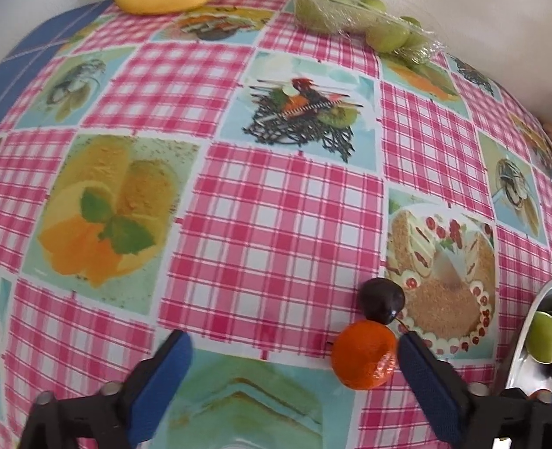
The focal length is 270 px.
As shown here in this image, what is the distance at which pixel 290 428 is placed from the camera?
11.3 centimetres

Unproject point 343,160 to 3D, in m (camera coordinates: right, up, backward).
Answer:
(0.046, 0.045, -0.180)

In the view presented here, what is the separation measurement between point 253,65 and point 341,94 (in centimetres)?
8.0

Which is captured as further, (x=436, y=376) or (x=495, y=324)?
(x=495, y=324)

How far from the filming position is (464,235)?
172 mm

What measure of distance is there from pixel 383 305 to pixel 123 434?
5.01 inches

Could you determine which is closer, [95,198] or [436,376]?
[436,376]

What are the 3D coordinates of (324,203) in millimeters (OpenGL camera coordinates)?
(30, 13, -165)

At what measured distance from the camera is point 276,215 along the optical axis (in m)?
0.159

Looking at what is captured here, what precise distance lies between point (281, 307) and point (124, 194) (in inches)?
4.74

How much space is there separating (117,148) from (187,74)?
3.49 inches

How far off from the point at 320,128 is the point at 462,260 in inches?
5.69

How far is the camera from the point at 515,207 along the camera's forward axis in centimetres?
19.7

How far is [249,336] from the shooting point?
5.17 inches

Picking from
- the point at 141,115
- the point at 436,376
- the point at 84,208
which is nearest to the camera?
the point at 436,376

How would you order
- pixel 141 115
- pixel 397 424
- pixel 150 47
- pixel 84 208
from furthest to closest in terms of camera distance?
pixel 150 47 → pixel 141 115 → pixel 84 208 → pixel 397 424

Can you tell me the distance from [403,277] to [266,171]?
0.110 metres

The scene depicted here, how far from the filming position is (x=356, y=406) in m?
0.121

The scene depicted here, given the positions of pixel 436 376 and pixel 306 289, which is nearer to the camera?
pixel 436 376

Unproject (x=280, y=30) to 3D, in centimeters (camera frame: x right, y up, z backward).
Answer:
(0.1, 21.5, -24.1)

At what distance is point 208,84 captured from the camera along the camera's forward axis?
195 millimetres

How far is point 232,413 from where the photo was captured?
11.4 centimetres

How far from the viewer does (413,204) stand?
174 mm
